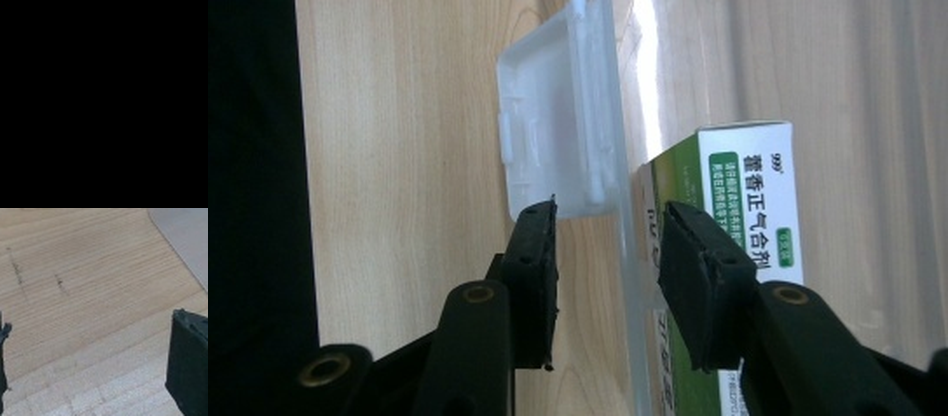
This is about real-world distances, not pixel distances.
Prompt: How long would a straight line from pixel [195, 258] to pixel [112, 375] be? Tell me briefly.
Response: It's about 7.5 cm.

Prompt: How far does the camera sit from pixel [120, 332]? Tell me briefly.
Response: The camera is 19.1 cm from pixel [120, 332].

Prompt: What's the camera depth reading for pixel [57, 326]? Tell me briefly.
Response: Pixel [57, 326] sits about 19.3 cm away.

Prompt: Taking depth into account, what's the distance between pixel [128, 345] and pixel [137, 246]? Tell me briefly.
Response: 6.1 cm

Prompt: Measure the straight-line distance from pixel [57, 326] to pixel [120, 332]. Tell me briefly.
Response: It comes to 3.4 cm.

Prompt: Does the gap between the lens and pixel [137, 246] exceed 10 cm?
Response: yes

Prompt: How far away does pixel [195, 258] sit from the point where this was shot? Tell me briefly.
Response: 19.8 cm, roughly.

